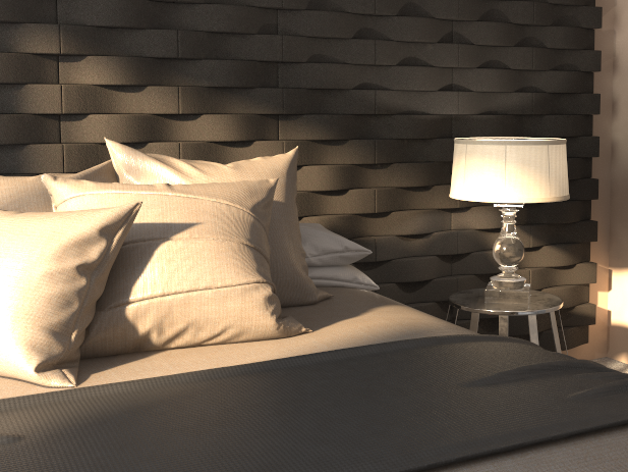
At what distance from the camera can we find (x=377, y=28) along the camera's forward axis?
3.57 m

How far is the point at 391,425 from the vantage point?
5.48 feet

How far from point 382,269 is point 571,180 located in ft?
3.48

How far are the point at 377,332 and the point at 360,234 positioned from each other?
4.20 feet

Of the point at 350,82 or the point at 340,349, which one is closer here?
the point at 340,349

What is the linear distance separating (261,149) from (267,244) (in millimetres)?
975

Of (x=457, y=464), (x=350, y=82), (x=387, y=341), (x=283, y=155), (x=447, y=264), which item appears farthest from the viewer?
(x=447, y=264)

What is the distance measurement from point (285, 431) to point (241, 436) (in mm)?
79

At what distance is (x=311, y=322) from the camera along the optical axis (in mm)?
2514

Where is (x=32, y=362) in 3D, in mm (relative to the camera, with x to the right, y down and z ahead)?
(-595, 265, 1975)

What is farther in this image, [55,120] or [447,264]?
[447,264]

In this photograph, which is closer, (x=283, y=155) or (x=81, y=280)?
(x=81, y=280)

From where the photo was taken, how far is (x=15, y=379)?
2050 millimetres

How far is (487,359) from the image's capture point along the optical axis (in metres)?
2.08

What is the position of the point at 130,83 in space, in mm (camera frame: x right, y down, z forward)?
(-633, -532, 3149)

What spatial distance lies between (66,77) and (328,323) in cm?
132

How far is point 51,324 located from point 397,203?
1926mm

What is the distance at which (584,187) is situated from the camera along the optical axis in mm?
4092

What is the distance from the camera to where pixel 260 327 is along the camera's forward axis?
90.4 inches

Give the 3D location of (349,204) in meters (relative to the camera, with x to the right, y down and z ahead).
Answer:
(0.14, -0.13, 3.59)

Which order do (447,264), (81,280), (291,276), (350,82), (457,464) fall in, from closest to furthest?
(457,464), (81,280), (291,276), (350,82), (447,264)

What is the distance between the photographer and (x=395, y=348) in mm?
2153

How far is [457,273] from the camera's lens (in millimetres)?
3878
